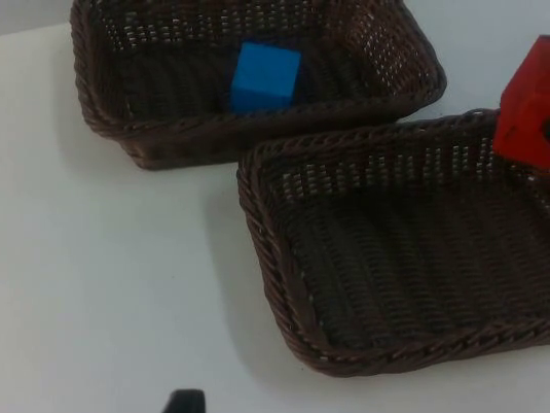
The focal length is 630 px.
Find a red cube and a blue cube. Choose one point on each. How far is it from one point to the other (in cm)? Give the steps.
Red cube: pixel (525, 102), depth ≈ 34.2 cm
Blue cube: pixel (264, 74), depth ≈ 50.7 cm
Gap in the image plane ≈ 14.4 cm
Depth gap = 50.7 - 34.2 = 16.5 cm
Distance = √(gap in the image plane² + depth gap²) = √(14.4² + 16.5²) = 21.9 cm
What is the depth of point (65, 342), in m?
0.44
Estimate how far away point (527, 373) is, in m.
0.44
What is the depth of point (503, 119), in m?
0.36
